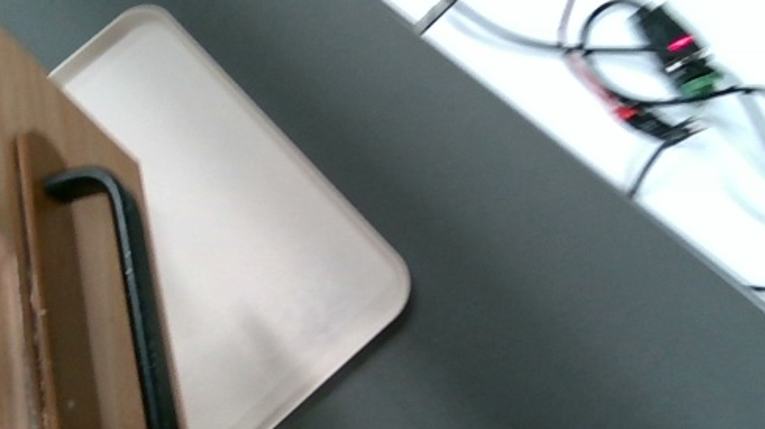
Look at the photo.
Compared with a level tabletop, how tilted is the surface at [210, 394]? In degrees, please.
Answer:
0°
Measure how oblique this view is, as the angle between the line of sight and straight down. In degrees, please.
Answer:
19°
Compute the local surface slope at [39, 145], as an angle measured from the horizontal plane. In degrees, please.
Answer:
88°
